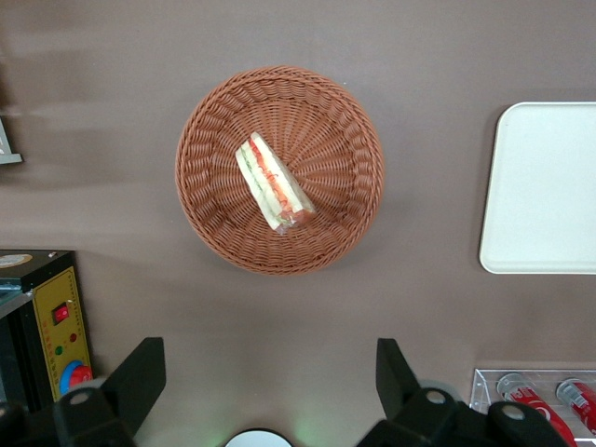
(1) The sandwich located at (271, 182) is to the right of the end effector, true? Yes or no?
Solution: no
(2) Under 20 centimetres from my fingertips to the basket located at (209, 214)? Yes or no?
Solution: no
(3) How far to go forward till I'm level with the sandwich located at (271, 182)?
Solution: Approximately 319 millimetres.
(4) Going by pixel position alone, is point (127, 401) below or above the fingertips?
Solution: Below.
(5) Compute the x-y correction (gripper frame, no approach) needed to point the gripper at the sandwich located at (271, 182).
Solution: Left 23 millimetres / up 59 millimetres.
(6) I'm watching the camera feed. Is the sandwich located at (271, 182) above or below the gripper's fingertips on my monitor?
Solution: Above.
